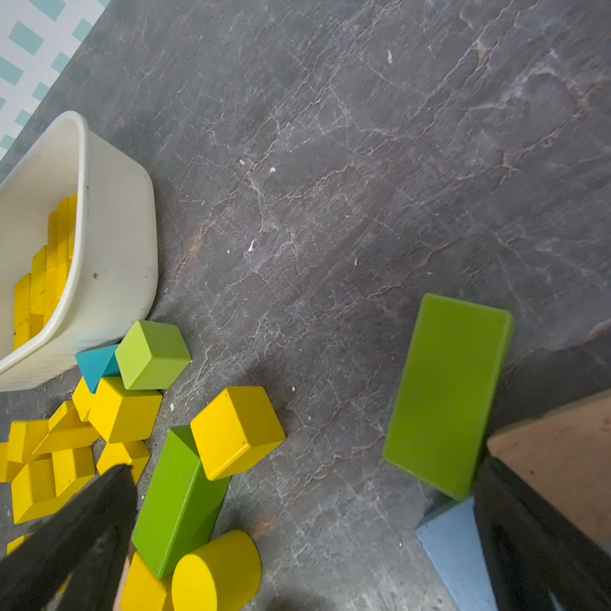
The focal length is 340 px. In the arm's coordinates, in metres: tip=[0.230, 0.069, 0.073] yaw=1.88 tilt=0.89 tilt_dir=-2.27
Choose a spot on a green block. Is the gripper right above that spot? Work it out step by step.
Green block: pixel (459, 342)
Where the gripper would land: (386, 456)
Offset right in the image: about 0.038 m
Offset up in the image: about 0.040 m
Image right, in the arm's axes = (cos(yaw), sin(yaw)) = (cos(1.88), sin(1.88)) = (-0.304, 0.953)
Image up, in the arm's axes = (-sin(yaw), cos(yaw)) = (-0.953, -0.304)
Move = offset right * image right + offset up * image up = 0.038 * (-0.304, 0.953) + 0.040 * (-0.953, -0.304) = (-0.050, 0.024) m
Goal = tip + move = (0.230, 0.069) + (-0.050, 0.024) = (0.180, 0.093) m
Length of the move = sqrt((-0.050)^2 + 0.024^2) = 0.055 m
Lined up (within 0.02 m)? 0.055 >= 0.02, so no
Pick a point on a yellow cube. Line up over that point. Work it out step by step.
Yellow cube: pixel (235, 427)
Where the gripper would land: (386, 456)
Offset right in the image: about -0.061 m
Offset up in the image: about 0.010 m
Image right, in the arm's axes = (cos(yaw), sin(yaw)) = (cos(1.88), sin(1.88)) = (-0.304, 0.953)
Image up, in the arm's axes = (-sin(yaw), cos(yaw)) = (-0.953, -0.304)
Move = offset right * image right + offset up * image up = -0.061 * (-0.304, 0.953) + 0.010 * (-0.953, -0.304) = (0.009, -0.061) m
Goal = tip + move = (0.230, 0.069) + (0.009, -0.061) = (0.239, 0.008) m
Length of the move = sqrt(0.009^2 + (-0.061)^2) = 0.062 m
Lined up to begin with (within 0.02 m)? 0.062 >= 0.02, so no
